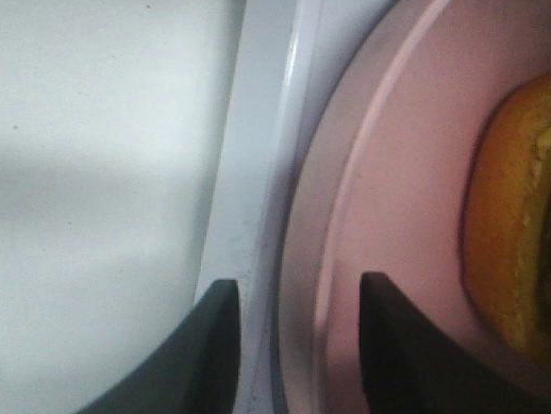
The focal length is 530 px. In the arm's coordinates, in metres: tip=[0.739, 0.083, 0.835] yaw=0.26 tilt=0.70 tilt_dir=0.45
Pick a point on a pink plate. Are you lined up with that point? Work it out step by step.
Pink plate: pixel (512, 11)
Where the gripper would land if lowered straight down: (295, 312)
Error right in the image: about 0.098 m
Error up in the image: about 0.070 m
Image right, in the arm's axes = (cos(yaw), sin(yaw)) = (cos(0.26), sin(0.26)) = (0.966, 0.257)
Image up, in the arm's axes = (-sin(yaw), cos(yaw)) = (-0.257, 0.966)
Move = error right * image right + error up * image up = 0.098 * (0.966, 0.257) + 0.070 * (-0.257, 0.966) = (0.077, 0.093) m
Target = tip + move = (0.739, 0.083) + (0.077, 0.093) = (0.816, 0.176) m
Length of the move = sqrt(0.077^2 + 0.093^2) = 0.121 m
Lined up (within 0.02 m)? 0.121 >= 0.02, so no
